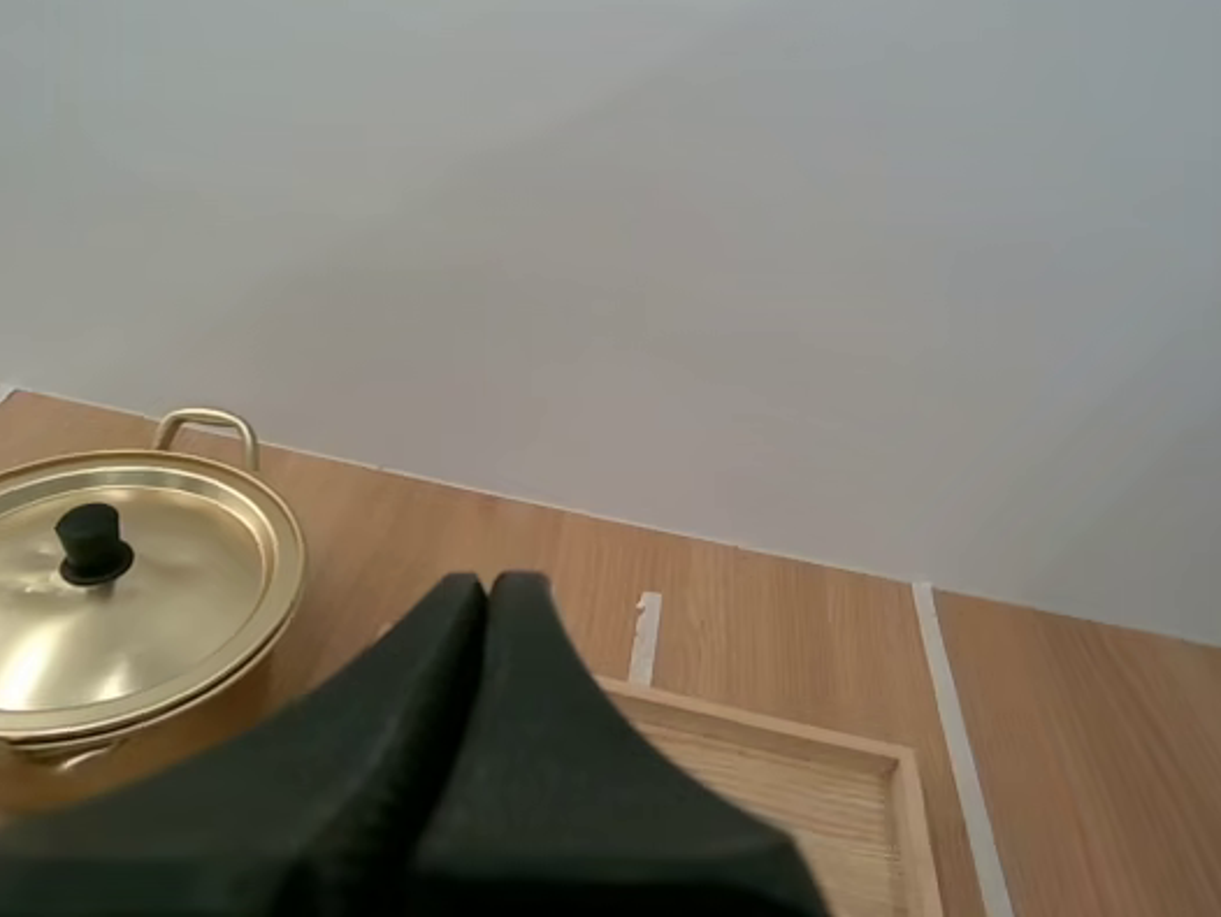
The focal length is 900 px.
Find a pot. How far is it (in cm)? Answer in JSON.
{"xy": [66, 627], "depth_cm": 34.4}
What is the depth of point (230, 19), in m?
0.460
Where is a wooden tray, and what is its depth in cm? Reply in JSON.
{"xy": [839, 790], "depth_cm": 40.6}
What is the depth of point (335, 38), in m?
0.455
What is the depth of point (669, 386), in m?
0.520
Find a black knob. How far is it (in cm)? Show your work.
Location: (96, 556)
Edges: (90, 504), (99, 584)
Size in pixels = sqrt((99 - 90)^2 + (584 - 504)^2) = 81 px
Real size ≈ 3.3 cm
Distance = focal length * real size / size in pixels = 900 * 3.3 / 81 = 36.7 cm
